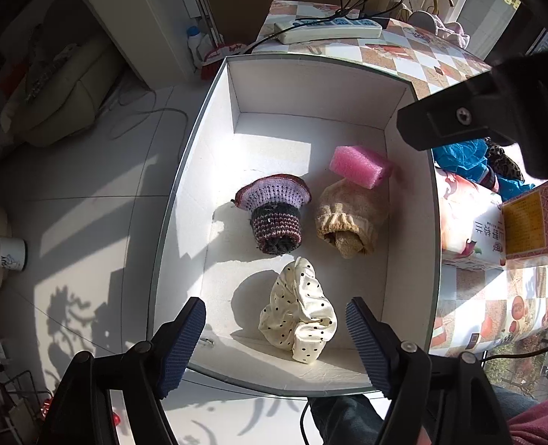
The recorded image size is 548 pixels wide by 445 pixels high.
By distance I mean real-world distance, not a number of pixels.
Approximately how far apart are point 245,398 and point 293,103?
92.4cm

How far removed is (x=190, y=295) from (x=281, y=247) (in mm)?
101

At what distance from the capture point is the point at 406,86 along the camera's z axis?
0.188m

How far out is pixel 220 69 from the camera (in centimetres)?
19.3

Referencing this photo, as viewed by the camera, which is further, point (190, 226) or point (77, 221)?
point (77, 221)

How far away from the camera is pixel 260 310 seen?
226 millimetres

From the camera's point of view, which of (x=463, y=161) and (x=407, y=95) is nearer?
(x=463, y=161)

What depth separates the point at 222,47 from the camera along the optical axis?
33.34 inches

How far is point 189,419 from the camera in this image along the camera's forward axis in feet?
2.159

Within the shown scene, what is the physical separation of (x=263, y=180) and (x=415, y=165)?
0.487 feet

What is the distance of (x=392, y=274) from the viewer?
213 millimetres

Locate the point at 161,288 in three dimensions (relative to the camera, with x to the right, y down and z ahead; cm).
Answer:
(-8.3, 4.7, 15.0)

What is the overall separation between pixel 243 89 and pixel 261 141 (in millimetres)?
72

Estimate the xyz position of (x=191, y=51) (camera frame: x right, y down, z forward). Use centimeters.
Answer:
(-43.7, -93.1, 92.4)

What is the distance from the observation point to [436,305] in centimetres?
12.5

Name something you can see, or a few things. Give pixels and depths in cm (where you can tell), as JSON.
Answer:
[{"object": "white cardboard box", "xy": [411, 218], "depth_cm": 18.6}, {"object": "pink foam block", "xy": [359, 165]}]

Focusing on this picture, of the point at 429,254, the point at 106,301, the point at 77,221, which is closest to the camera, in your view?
the point at 429,254

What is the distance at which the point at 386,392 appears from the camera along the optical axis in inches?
2.19
